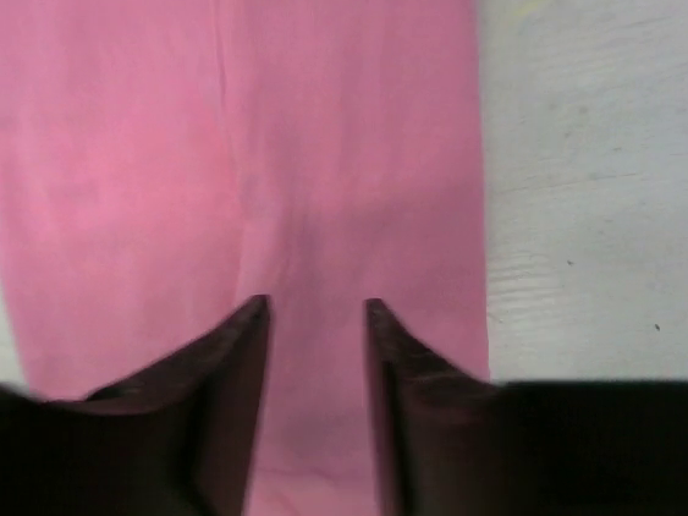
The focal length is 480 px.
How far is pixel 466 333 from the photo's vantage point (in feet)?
0.67

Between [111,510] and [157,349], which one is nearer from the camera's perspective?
[111,510]

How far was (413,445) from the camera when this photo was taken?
8.8cm

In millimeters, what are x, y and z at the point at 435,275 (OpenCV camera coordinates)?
(38, 7, 200)

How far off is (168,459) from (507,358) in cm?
16.0

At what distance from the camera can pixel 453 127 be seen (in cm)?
19.0

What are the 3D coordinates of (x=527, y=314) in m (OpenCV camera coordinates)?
(0.076, 0.023, 0.199)

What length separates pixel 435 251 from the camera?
198mm

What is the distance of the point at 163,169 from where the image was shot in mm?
204

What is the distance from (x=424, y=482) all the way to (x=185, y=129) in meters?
0.17

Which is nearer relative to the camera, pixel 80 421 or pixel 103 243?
pixel 80 421

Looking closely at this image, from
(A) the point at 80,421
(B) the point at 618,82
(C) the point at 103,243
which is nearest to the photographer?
(A) the point at 80,421

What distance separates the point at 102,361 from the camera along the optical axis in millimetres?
222

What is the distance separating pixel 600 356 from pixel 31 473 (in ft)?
0.67

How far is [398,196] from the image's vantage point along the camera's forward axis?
19.5 centimetres

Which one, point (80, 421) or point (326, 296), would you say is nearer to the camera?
point (80, 421)

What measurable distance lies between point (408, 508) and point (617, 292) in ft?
0.47

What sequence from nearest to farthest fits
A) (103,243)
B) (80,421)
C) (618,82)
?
1. (80,421)
2. (618,82)
3. (103,243)

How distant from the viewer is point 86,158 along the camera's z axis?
20.7 cm

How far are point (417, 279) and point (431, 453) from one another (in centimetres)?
13.1

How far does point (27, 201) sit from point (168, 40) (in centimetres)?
9.8

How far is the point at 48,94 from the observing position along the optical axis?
0.20 m

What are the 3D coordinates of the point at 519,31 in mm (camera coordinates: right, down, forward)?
(67, -86, 181)
